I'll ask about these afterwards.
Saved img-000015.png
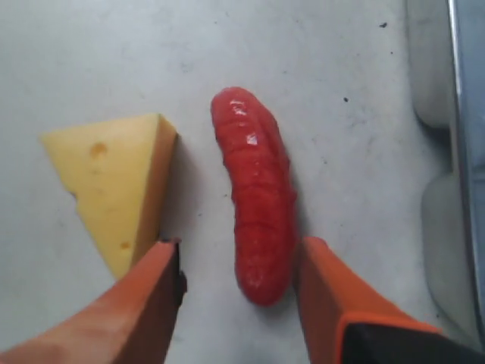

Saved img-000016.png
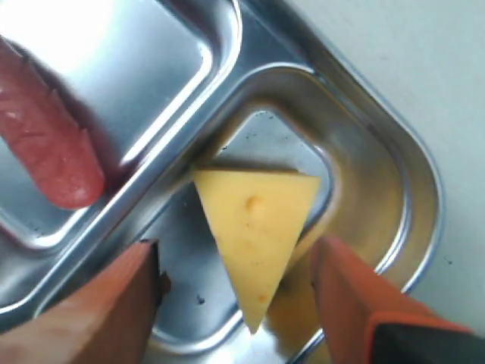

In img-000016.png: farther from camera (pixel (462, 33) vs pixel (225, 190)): pixel (462, 33)
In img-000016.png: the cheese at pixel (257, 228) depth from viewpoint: 0.152 m
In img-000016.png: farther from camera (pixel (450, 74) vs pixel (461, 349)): pixel (450, 74)
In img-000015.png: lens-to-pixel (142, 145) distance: 0.152 m
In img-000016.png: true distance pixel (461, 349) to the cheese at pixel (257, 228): 0.094 m
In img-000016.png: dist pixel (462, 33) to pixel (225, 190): 0.144 m
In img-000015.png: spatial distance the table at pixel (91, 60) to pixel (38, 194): 0.073 m
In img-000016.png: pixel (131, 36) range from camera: 0.171 m
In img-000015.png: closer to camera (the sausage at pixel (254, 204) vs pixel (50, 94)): the sausage at pixel (254, 204)
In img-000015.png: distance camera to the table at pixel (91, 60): 0.196 m
